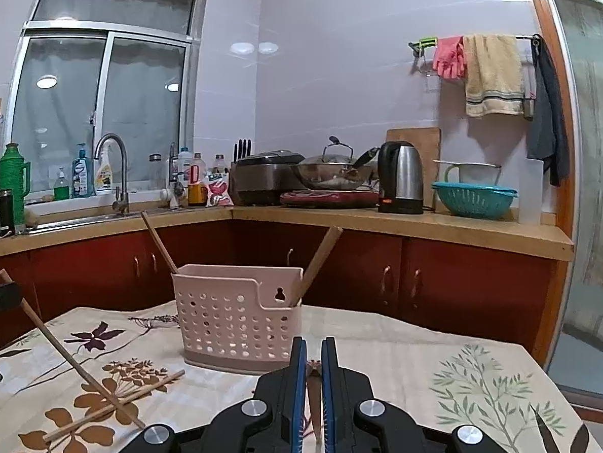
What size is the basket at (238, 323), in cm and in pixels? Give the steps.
Physical span ≈ 15.9 cm
Edges: (234, 372), (237, 266)
Span in pixels = √((237 − 234)² + (372 − 266)²) = 106 px
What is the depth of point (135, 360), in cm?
44.4
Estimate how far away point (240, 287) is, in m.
0.402
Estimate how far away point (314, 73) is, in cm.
148.9
